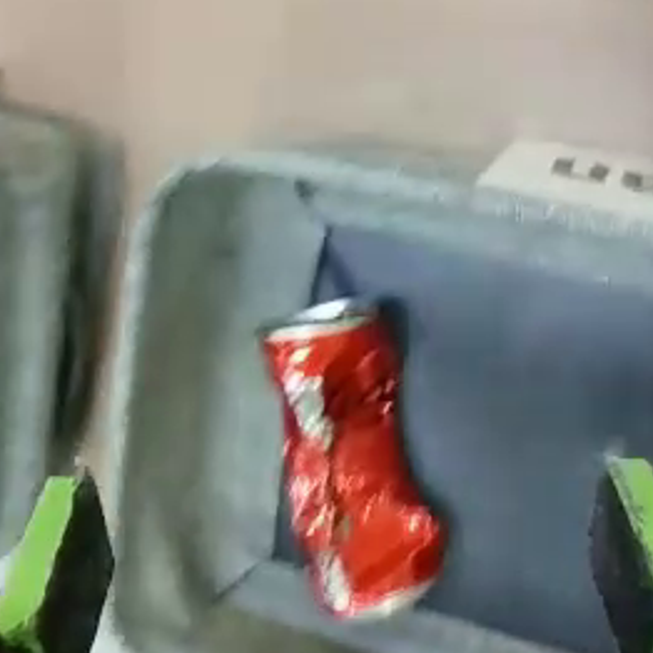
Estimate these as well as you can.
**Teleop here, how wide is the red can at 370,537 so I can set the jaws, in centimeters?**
4.7 centimeters.

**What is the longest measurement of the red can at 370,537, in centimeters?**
12.7 centimeters.

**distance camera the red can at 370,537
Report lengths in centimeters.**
34.8 centimeters.

